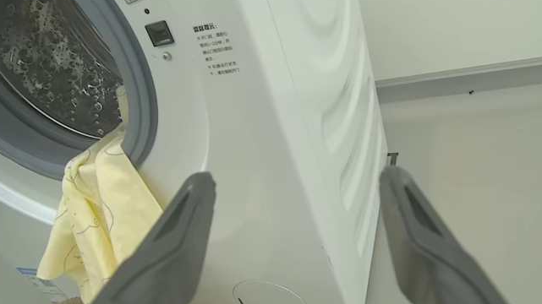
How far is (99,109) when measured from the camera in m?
0.70

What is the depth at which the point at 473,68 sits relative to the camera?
3.325 feet

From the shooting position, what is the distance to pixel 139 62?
437mm

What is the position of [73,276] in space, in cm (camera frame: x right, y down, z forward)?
(-28.6, 18.3, 62.4)

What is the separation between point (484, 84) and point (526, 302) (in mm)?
712

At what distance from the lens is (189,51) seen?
0.40 meters

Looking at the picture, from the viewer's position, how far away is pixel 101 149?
578mm

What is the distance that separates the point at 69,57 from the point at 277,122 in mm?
413

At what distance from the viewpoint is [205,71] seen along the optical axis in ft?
1.29

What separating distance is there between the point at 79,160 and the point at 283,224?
0.29 meters

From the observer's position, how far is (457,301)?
71mm

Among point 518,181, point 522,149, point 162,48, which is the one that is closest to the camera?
point 162,48

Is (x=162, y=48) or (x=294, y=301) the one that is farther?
(x=294, y=301)

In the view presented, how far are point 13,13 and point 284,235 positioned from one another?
0.51m

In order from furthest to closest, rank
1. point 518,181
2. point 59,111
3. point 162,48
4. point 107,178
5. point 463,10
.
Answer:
1. point 463,10
2. point 518,181
3. point 59,111
4. point 107,178
5. point 162,48

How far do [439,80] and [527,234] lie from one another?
0.58 meters

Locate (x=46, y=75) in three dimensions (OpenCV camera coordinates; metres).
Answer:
(-0.342, -0.117, 0.664)

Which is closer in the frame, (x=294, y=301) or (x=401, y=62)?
(x=294, y=301)

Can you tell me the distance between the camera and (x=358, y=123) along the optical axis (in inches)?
27.47

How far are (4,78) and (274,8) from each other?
0.47 meters

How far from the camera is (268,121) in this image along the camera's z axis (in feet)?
1.33

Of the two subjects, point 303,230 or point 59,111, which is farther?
point 59,111

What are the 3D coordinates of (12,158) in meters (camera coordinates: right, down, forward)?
(-0.359, 0.009, 0.604)
